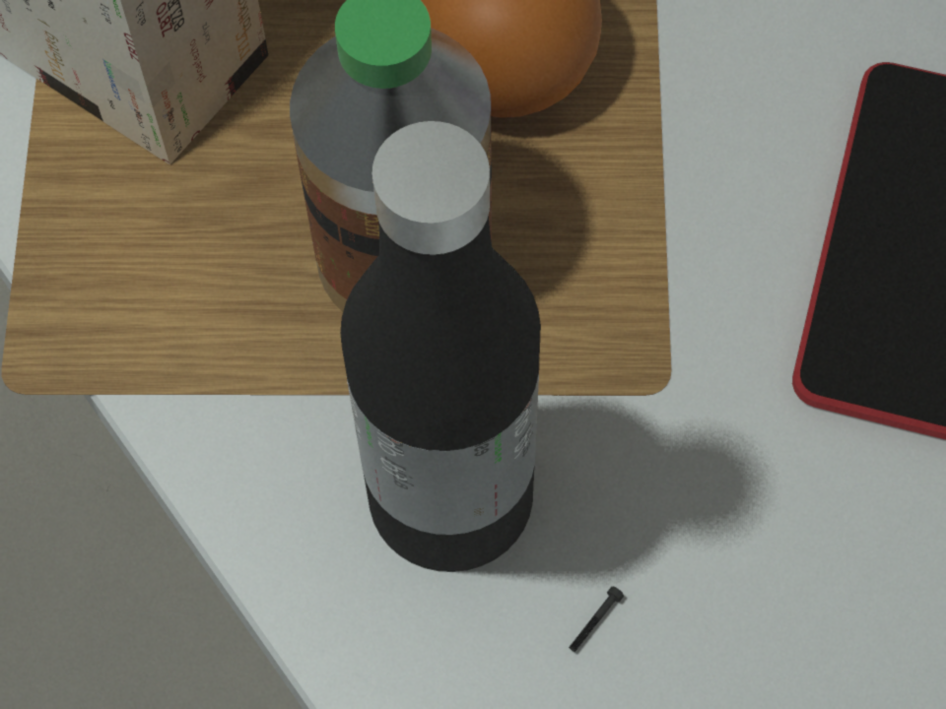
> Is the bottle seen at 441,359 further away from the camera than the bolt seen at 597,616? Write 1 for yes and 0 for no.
0
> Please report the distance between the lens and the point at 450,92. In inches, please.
24.9
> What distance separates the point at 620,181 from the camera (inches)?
29.9
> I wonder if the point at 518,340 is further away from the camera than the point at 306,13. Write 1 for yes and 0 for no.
0
